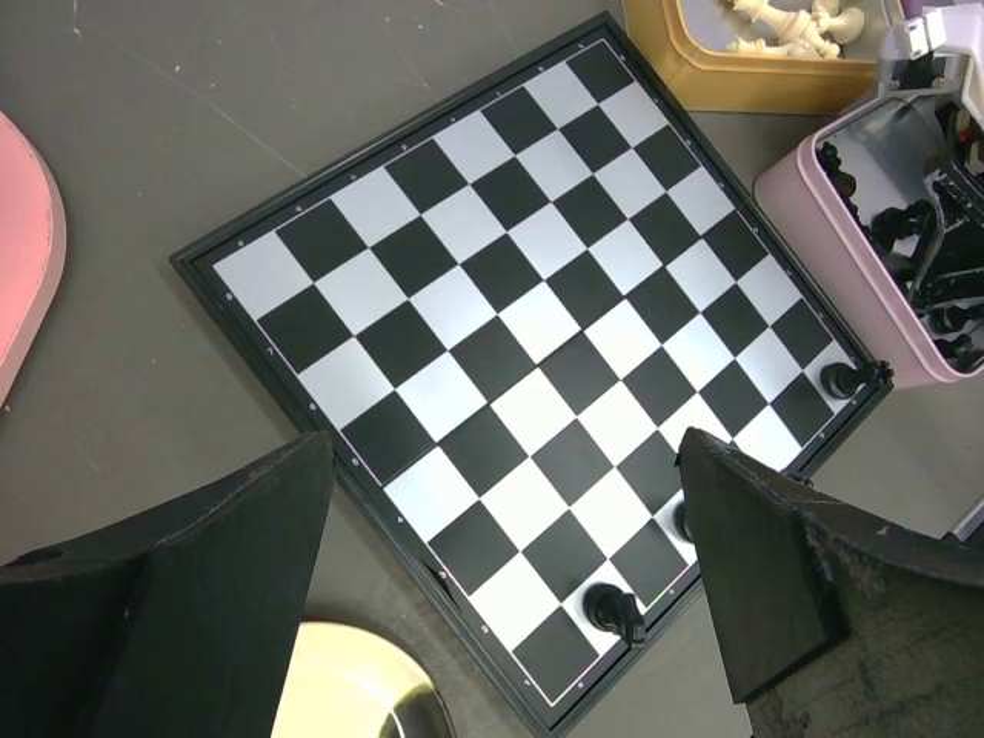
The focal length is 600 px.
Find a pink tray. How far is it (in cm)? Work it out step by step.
Location: (797, 199)
Endpoints: (794, 151), (924, 384)
Size in the image = √((924 − 794)² + (384 − 151)²) = 267 px
Physical size ≈ 17.1 cm
Depth = focal length × physical size / size in the image = 600 × 17.1 / 267 = 38.4 cm
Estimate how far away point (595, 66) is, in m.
0.387
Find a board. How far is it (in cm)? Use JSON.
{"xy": [531, 288], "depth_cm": 34.6}
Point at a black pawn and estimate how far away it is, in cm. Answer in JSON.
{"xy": [609, 608], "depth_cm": 30.4}
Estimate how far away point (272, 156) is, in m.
0.344
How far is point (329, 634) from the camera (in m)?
0.291
